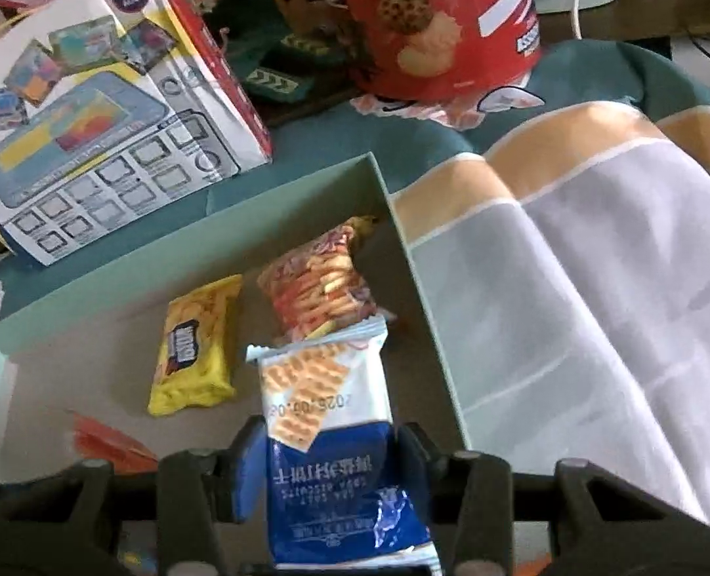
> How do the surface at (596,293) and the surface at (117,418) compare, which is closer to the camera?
The surface at (596,293)
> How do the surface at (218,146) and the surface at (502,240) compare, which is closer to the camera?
The surface at (502,240)
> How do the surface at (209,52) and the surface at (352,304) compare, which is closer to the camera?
The surface at (352,304)
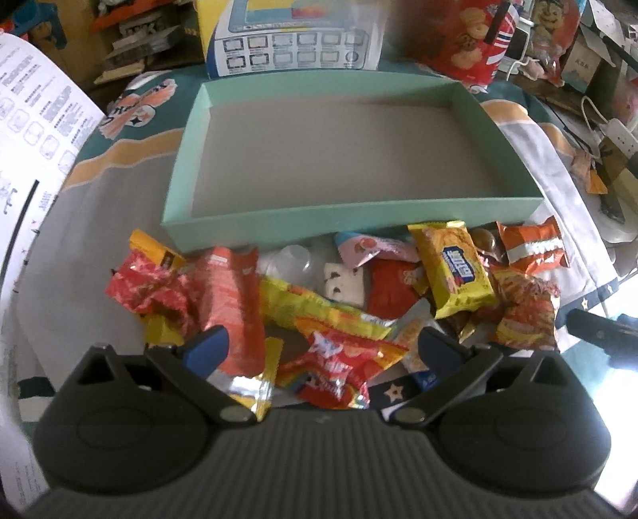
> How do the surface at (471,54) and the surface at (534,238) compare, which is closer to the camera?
The surface at (534,238)
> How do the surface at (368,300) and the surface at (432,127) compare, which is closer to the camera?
The surface at (368,300)
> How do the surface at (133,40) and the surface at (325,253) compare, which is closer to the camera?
The surface at (325,253)
